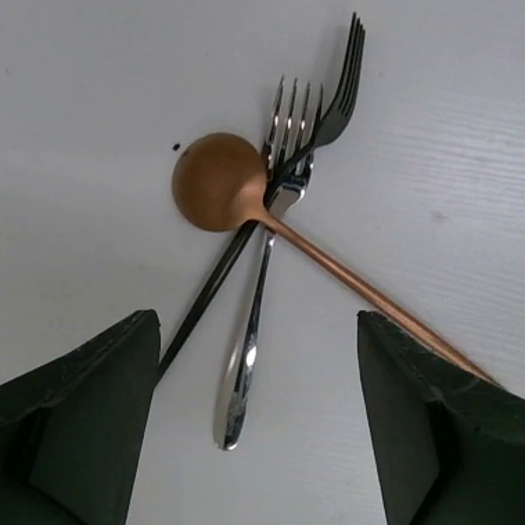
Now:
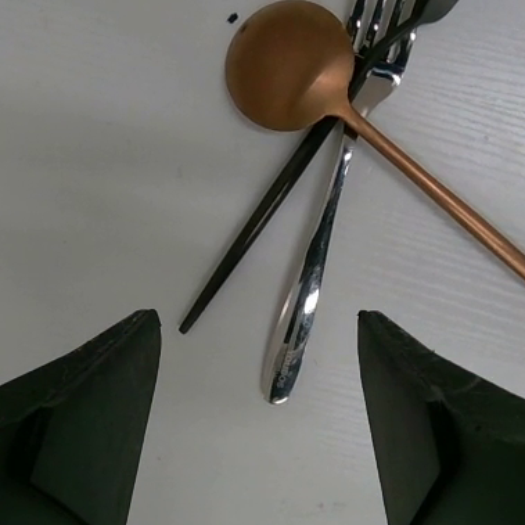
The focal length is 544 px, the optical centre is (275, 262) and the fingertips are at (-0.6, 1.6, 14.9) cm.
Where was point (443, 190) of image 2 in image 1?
[345, 270]
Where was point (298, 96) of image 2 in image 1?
[227, 205]
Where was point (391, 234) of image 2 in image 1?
[308, 307]
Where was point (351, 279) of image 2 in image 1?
[278, 344]
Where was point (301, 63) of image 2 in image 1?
[228, 180]
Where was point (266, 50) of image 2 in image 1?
[202, 170]
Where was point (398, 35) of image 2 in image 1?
[301, 155]
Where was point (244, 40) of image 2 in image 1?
[185, 163]
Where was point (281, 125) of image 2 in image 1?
[216, 227]
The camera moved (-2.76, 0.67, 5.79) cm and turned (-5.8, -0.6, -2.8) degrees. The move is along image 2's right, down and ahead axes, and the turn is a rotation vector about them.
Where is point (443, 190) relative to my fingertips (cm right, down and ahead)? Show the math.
Match in image 1: (345, 270)
Lens distortion: small
Corrected for the turn = (345, 270) rotated by (5.8, 0.6, 2.8) degrees = (352, 218)
Parallax in x = 352 − 443 = -91 px
Pixels from centre = 352 − 275 = 77 px
Depth = (focal length × move right − pixels from centre × move ahead) / parallax = (544 × (-2.76) − 77 × 5.79) / (-91) = (-1501.44 − 445.83) / (-91) = -1947.27 / (-91) = 21.4 cm
Right of the camera = (x − centre x) × depth / focal length = (443 − 275) × 21.4 / 544 = 6.6 cm
Down from the camera = (y − centre y) × depth / focal length = (190 − 262) × 21.4 / 544 = -2.8 cm
From the fingertips = (right, down, depth) − fingertips = (6.6, -2.8, 21.4) − (-0.6, 1.6, 14.9) = (7.2, -4.4, 6.5) cm
If I closed now, would that point be between the fingertips? no
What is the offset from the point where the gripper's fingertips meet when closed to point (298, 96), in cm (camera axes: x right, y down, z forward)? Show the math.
Match in image 1: (227, 205)
Lens distortion: small
Corrected for the turn = (227, 205) rotated by (5.8, 0.6, 2.8) degrees = (236, 146)
Parallax in x = 236 − 298 = -62 px
Pixels from centre = 236 − 275 = -39 px
Depth = (focal length × move right − pixels from centre × move ahead) / parallax = (544 × (-2.76) − (-39) × 5.79) / (-62) = (-1501.44 − (-225.81)) / (-62) = -1275.63 / (-62) = 20.6 cm
Right of the camera = (x − centre x) × depth / focal length = (298 − 275) × 20.6 / 544 = 0.9 cm
Down from the camera = (y − centre y) × depth / focal length = (96 − 262) × 20.6 / 544 = -6.3 cm
From the fingertips = (right, down, depth) − fingertips = (0.9, -6.3, 20.6) − (-0.6, 1.6, 14.9) = (1.5, -7.9, 5.7) cm
If I closed now, would that point be between the fingertips? no
